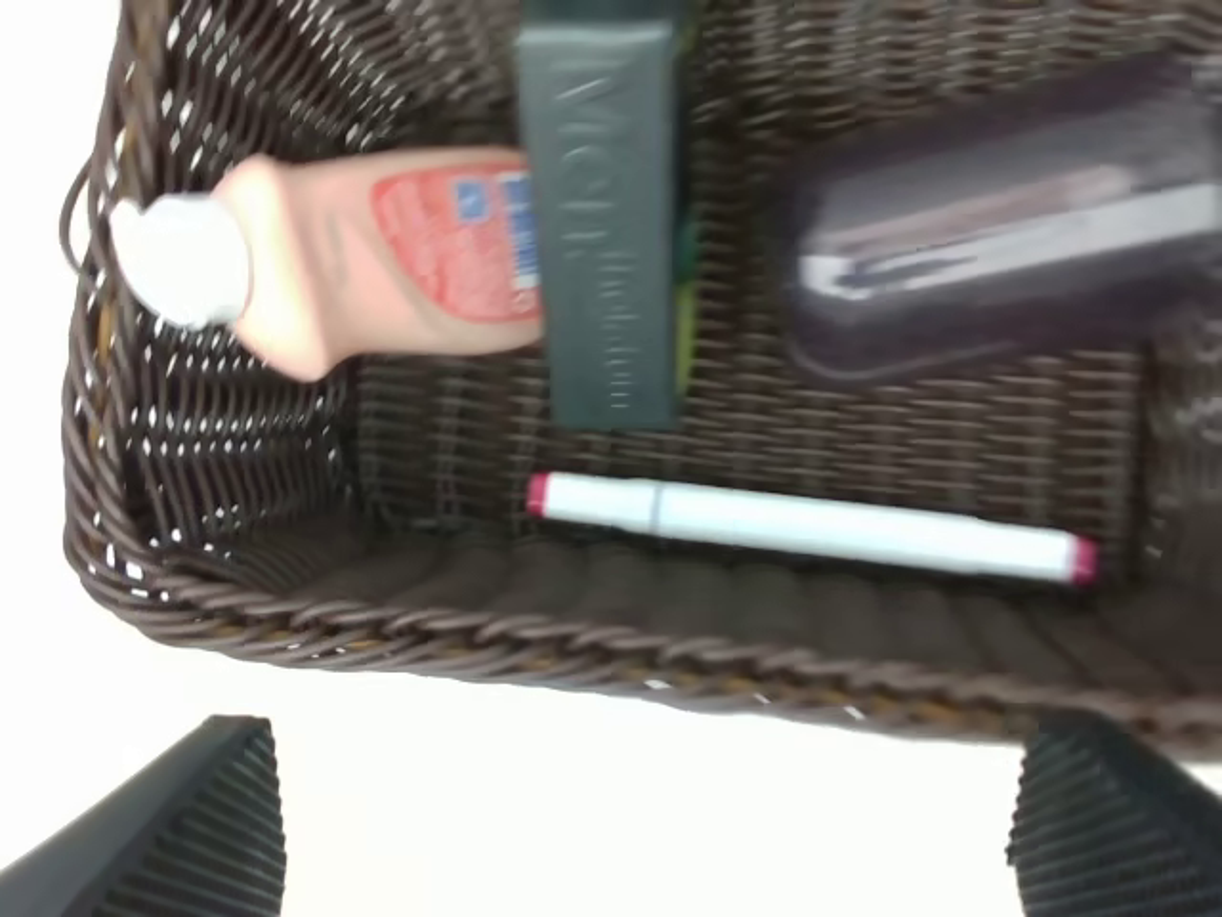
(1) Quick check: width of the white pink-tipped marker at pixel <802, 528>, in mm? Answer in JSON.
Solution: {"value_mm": 15}
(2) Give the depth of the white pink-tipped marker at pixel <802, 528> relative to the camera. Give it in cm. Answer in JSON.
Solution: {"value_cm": 32.2}
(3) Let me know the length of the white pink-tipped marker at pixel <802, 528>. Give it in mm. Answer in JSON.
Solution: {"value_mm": 158}
